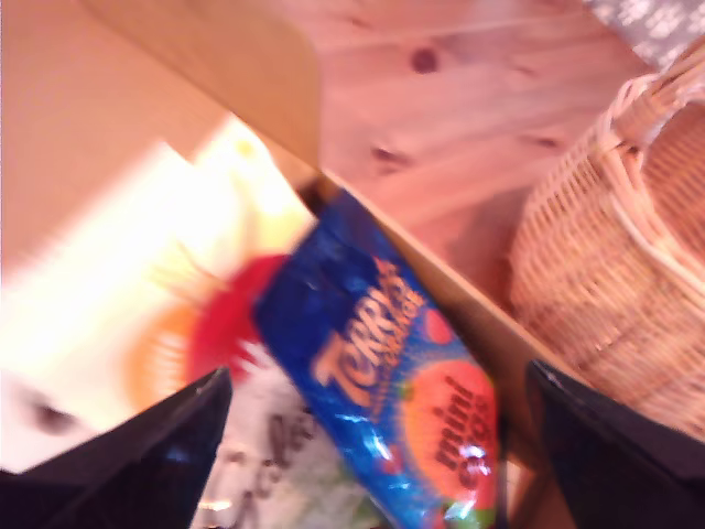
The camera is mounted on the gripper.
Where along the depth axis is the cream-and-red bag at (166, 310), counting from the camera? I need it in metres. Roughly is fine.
0.18
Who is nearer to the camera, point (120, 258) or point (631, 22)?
point (120, 258)
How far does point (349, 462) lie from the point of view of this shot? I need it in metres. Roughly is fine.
0.17
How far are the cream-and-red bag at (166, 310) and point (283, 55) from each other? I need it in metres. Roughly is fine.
0.13
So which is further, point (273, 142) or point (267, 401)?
point (273, 142)
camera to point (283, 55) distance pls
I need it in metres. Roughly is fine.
0.23
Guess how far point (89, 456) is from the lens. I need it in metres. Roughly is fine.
0.09
